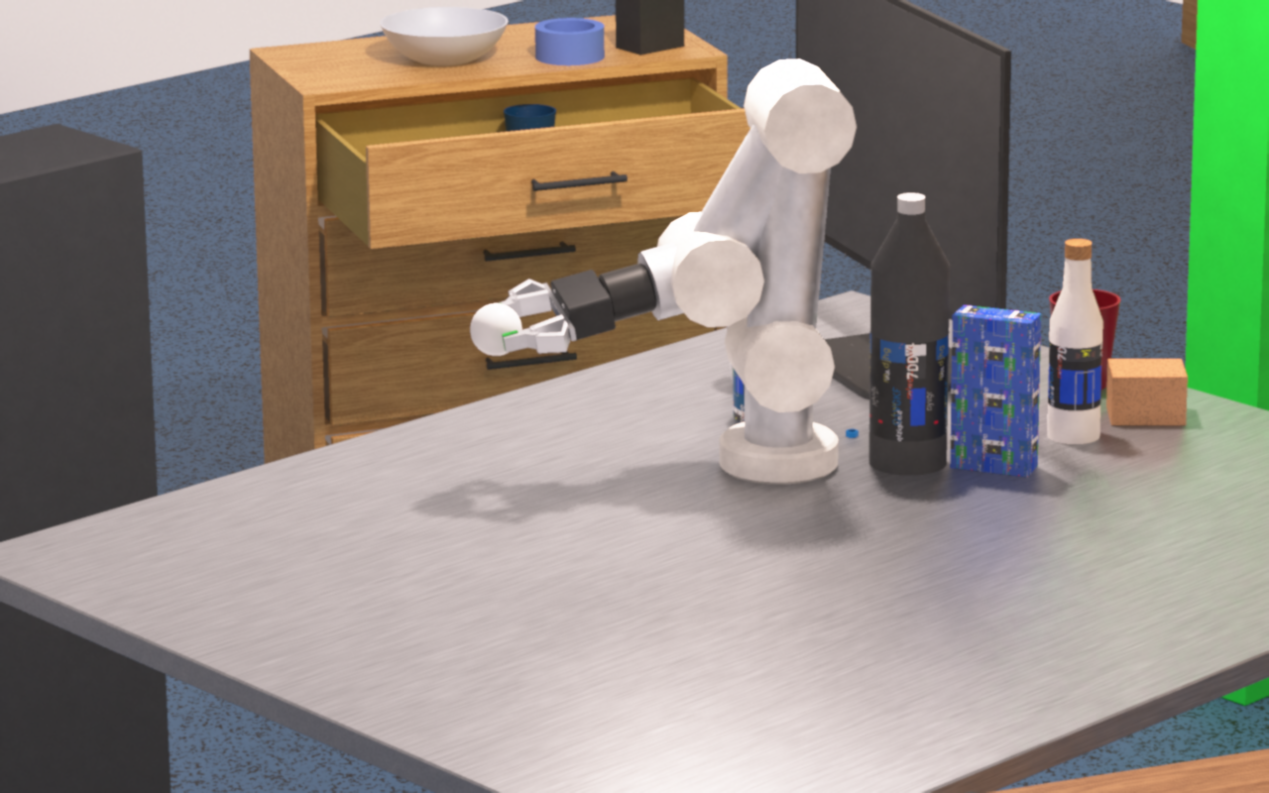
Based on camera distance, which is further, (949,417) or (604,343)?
(604,343)

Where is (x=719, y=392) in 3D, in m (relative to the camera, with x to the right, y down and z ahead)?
(0.100, -0.005, 5.128)

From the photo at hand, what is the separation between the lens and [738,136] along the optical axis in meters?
6.273

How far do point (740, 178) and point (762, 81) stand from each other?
111mm

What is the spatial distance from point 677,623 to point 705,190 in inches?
76.27

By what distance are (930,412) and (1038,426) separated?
126 millimetres

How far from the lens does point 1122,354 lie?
25.944ft

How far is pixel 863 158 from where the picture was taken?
5.208 metres

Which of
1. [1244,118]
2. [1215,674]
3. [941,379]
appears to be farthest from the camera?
[1244,118]

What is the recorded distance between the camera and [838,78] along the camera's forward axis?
17.209ft

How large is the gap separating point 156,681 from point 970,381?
1.458m

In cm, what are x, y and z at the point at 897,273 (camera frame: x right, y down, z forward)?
(29.0, -13.6, 477.2)

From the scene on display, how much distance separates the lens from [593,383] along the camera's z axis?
16.942 feet

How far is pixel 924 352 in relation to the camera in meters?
4.798

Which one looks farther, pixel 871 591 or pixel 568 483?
pixel 568 483

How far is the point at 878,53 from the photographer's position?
5.128 metres

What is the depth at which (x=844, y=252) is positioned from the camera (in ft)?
17.373
